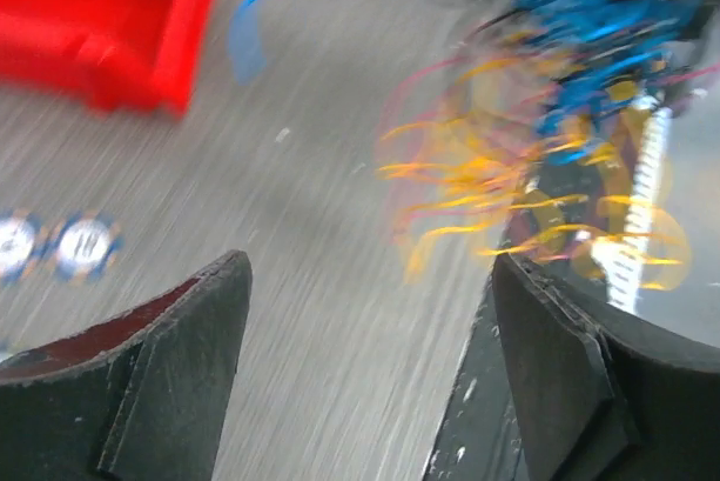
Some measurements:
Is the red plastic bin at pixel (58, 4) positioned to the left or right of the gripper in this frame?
left

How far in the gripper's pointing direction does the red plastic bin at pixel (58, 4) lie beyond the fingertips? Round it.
26 centimeters

